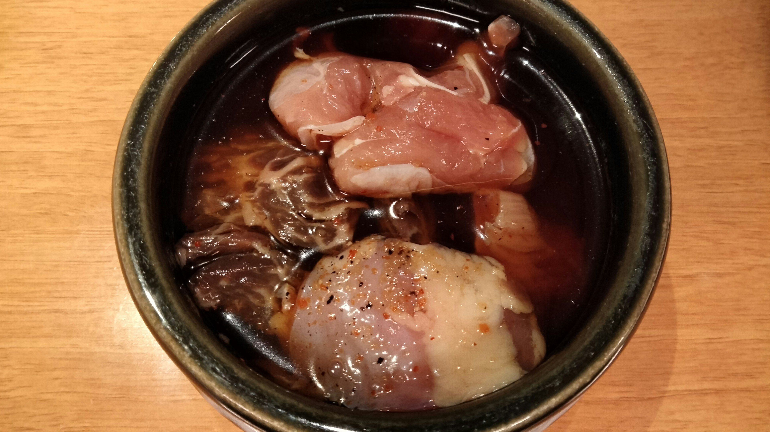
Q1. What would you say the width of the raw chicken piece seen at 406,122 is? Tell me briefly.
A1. Close to 0.031 m.

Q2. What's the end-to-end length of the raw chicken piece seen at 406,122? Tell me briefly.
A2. around 0.062 m

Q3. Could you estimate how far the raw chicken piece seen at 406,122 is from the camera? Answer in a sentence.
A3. That's 0.141 m.

